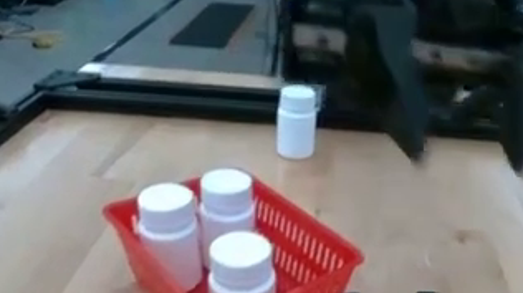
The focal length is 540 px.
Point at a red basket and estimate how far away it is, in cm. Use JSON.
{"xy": [318, 259], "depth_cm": 37.7}
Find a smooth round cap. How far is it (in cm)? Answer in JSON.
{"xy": [225, 184], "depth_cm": 37.6}
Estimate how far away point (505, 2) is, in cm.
27.6
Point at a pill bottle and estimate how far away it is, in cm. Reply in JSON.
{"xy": [240, 250], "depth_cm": 31.3}
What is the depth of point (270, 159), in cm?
58.0
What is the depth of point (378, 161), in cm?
59.4
